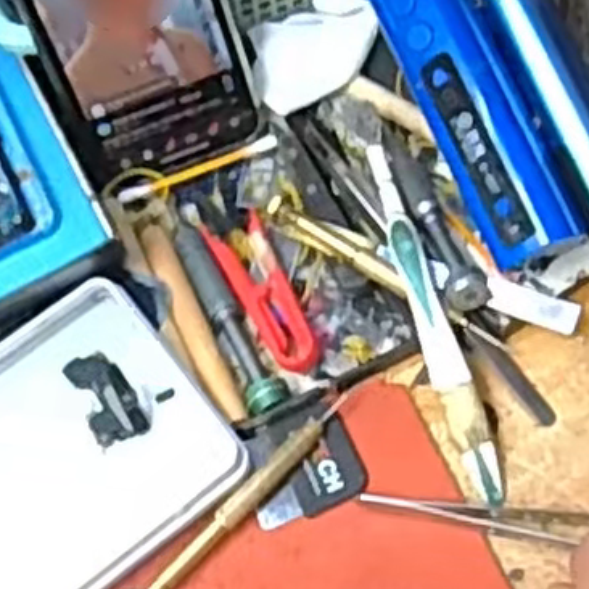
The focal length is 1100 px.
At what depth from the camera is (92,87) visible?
18.06 inches

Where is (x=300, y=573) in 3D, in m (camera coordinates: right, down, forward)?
(0.002, 0.099, 0.398)

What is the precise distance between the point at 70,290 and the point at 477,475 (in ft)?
0.565

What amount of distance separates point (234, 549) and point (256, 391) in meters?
0.058

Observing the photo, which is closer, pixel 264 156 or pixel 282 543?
pixel 282 543

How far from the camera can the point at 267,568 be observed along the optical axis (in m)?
0.400

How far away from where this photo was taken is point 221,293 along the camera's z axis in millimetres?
451

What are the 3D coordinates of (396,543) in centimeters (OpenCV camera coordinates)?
(3.7, 8.9, 39.7)

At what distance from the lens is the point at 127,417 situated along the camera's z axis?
426 millimetres

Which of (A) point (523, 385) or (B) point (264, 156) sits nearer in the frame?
(A) point (523, 385)

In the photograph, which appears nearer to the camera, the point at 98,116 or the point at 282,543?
the point at 282,543

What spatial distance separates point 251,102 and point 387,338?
0.404 feet

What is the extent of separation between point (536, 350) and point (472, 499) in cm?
6.7

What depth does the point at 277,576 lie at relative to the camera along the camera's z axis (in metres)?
0.399

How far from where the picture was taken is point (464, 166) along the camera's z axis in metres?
0.429

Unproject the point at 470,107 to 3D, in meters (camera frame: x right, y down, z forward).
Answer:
(0.068, -0.073, 0.422)

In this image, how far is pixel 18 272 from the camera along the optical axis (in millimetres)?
439

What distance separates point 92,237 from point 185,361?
0.061m

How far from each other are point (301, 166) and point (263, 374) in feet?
0.311

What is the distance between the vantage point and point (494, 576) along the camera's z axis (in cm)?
38.6

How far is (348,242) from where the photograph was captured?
0.440 m
